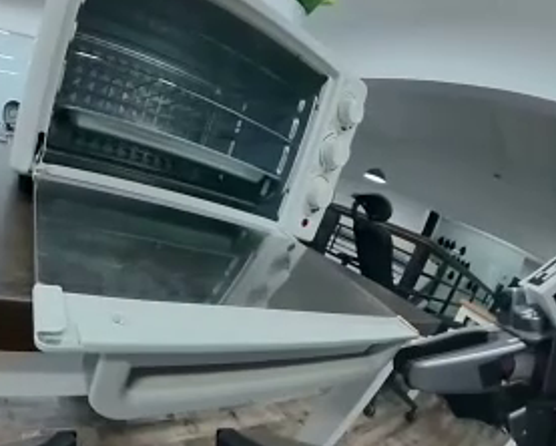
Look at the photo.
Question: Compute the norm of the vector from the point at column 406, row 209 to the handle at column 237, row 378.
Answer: around 688.7 centimetres

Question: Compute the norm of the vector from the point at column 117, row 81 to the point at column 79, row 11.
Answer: around 7.8 centimetres

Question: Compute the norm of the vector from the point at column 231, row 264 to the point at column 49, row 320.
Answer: around 14.9 centimetres

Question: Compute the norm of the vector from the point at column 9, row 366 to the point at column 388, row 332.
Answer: around 27.2 centimetres

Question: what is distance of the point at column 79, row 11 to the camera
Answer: around 22.2 centimetres

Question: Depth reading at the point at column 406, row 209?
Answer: around 652.1 centimetres

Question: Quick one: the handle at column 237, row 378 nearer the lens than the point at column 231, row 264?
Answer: yes

